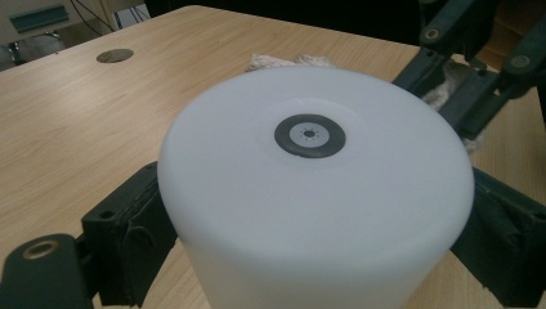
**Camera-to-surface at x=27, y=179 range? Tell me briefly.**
About 0.225 metres from the camera.

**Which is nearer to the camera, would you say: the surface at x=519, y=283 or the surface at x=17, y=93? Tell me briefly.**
The surface at x=519, y=283, I think.

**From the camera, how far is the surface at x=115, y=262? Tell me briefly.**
About 0.064 metres from the camera.

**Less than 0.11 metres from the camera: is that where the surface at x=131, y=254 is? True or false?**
true

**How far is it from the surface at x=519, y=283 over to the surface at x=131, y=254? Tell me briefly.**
Estimated: 0.087 metres.

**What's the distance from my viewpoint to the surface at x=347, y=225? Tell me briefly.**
It's 0.049 metres away.

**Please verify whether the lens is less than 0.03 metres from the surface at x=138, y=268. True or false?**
false

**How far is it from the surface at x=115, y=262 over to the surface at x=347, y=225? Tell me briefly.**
The distance is about 0.053 metres.

